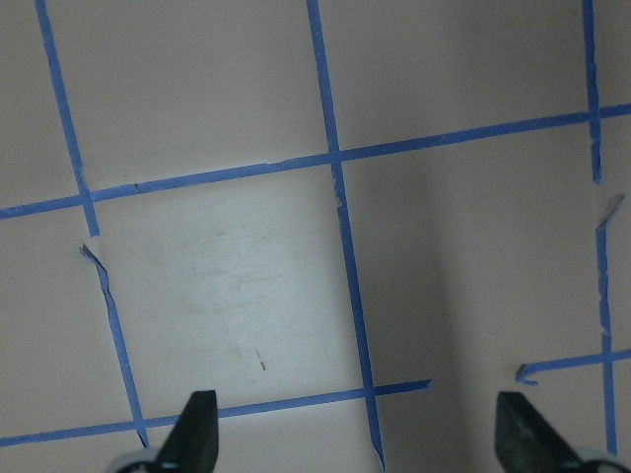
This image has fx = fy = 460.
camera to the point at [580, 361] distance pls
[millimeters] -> 463 mm
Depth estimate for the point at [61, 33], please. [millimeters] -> 413 mm
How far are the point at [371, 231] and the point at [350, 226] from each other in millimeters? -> 21 mm
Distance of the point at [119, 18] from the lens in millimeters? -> 410 mm
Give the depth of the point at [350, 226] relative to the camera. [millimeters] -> 441 mm
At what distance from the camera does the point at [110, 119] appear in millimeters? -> 426 mm
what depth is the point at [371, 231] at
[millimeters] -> 442 mm
